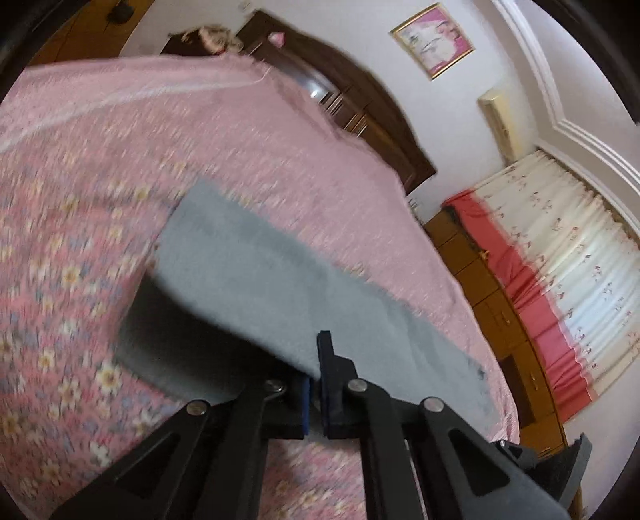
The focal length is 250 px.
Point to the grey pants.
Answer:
(280, 288)

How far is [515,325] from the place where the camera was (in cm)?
150.8

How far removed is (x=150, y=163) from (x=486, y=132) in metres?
3.11

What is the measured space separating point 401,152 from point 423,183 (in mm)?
539

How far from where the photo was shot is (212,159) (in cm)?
26.6

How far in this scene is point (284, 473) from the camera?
0.11 m

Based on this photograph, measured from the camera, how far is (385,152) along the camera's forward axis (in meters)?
2.01

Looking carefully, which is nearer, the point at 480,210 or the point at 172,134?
the point at 172,134

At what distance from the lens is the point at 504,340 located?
1531mm

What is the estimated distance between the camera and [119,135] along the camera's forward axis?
0.16 metres

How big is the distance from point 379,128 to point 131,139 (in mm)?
2201

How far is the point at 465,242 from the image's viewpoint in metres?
2.27

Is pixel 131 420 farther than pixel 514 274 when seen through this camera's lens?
No

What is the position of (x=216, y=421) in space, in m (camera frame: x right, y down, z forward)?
(-0.029, 0.046, 0.062)

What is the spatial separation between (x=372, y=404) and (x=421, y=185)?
2.81 m

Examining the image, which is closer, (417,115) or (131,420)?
(131,420)

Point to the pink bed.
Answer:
(100, 160)

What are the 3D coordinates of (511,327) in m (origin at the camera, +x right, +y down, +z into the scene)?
(1.713, 0.473, 1.535)

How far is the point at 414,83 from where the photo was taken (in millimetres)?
1586
